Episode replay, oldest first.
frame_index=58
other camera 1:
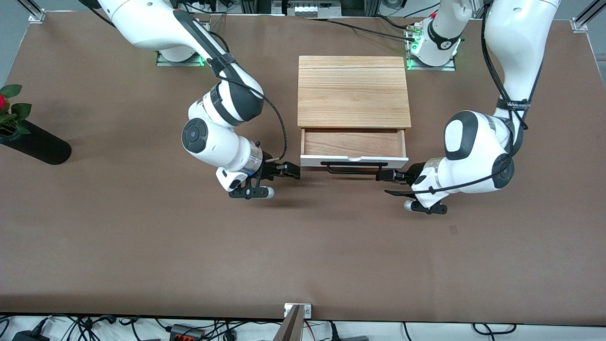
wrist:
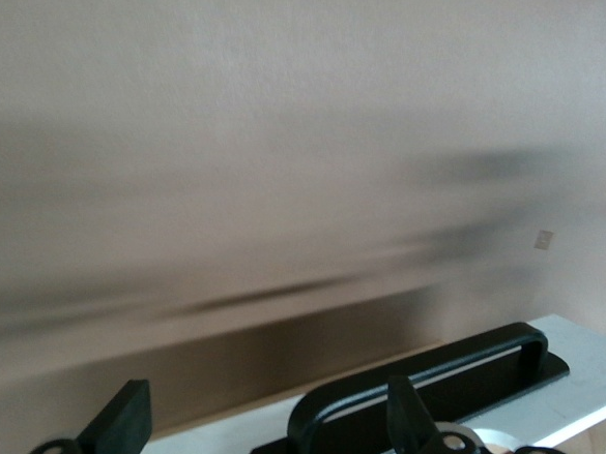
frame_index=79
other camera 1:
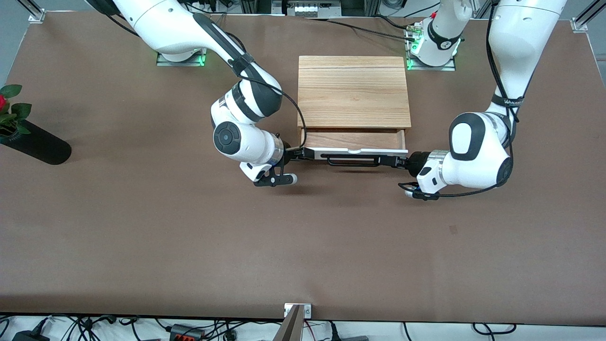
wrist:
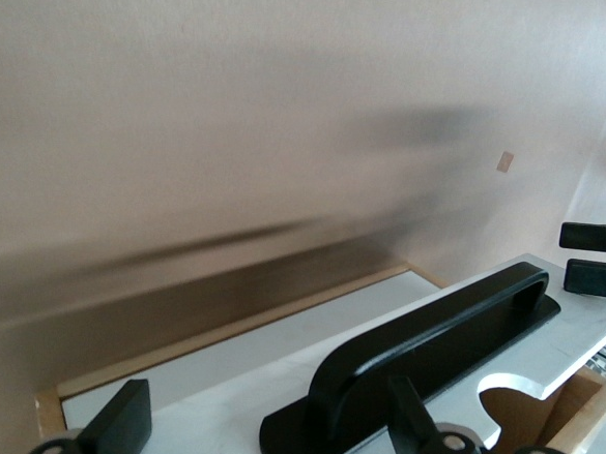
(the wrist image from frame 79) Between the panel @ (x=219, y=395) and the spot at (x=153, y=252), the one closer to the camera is the panel @ (x=219, y=395).
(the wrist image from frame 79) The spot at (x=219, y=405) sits 163 millimeters from the camera.
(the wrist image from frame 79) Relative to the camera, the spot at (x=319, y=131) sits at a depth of 295 millimeters.
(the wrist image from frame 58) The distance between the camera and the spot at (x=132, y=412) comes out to 133 millimeters.
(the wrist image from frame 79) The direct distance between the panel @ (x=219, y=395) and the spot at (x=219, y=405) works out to 5 millimeters.
